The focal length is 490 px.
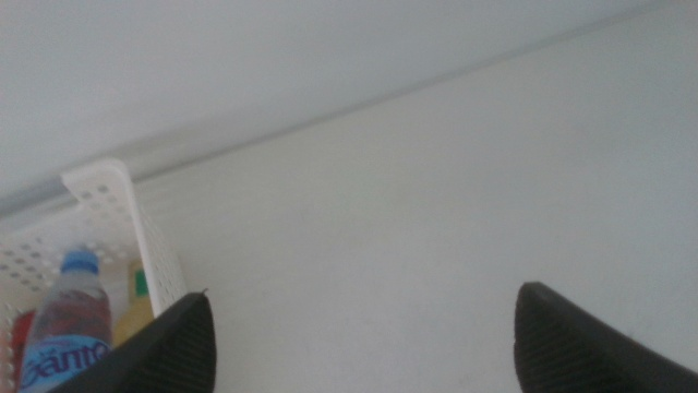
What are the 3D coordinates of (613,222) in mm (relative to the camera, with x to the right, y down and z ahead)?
(268, 24, 513)

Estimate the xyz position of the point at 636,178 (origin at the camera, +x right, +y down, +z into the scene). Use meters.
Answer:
(0.305, -0.022, 0.537)

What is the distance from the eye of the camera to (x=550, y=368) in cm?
10.1

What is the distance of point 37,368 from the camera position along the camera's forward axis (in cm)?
38.3

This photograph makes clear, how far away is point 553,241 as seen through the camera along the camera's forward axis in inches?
20.02

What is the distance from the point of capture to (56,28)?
41.3 cm

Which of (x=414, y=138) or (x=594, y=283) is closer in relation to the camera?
(x=594, y=283)

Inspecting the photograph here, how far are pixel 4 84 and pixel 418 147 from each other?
41.5 cm

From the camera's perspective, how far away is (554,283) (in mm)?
486

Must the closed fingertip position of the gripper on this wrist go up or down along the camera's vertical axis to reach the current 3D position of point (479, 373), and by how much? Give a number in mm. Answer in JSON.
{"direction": "down", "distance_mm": 130}

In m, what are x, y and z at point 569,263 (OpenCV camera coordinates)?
(0.215, 0.064, 0.495)

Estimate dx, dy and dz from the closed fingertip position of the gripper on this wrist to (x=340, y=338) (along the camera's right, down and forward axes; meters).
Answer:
(-0.017, 0.107, 0.359)

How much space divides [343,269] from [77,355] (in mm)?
246

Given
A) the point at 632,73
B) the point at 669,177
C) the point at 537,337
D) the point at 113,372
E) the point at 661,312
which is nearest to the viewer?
the point at 113,372

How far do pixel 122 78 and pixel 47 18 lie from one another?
84 mm

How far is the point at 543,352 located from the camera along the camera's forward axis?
0.103 m

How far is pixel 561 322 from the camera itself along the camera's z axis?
9.5 centimetres

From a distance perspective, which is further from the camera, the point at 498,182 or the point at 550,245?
the point at 498,182

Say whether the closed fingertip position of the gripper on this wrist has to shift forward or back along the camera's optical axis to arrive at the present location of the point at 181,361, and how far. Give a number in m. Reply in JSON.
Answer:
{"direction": "back", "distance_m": 0.022}

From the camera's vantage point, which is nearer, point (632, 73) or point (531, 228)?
point (531, 228)

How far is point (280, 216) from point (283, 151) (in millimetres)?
92

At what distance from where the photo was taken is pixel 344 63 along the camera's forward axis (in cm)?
55.6

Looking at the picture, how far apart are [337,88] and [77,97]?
0.271 meters

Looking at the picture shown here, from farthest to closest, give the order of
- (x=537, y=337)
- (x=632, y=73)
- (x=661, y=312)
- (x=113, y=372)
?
(x=632, y=73)
(x=661, y=312)
(x=537, y=337)
(x=113, y=372)

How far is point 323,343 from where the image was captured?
0.478m

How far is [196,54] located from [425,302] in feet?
1.087

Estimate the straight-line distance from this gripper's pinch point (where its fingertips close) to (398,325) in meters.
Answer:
0.374
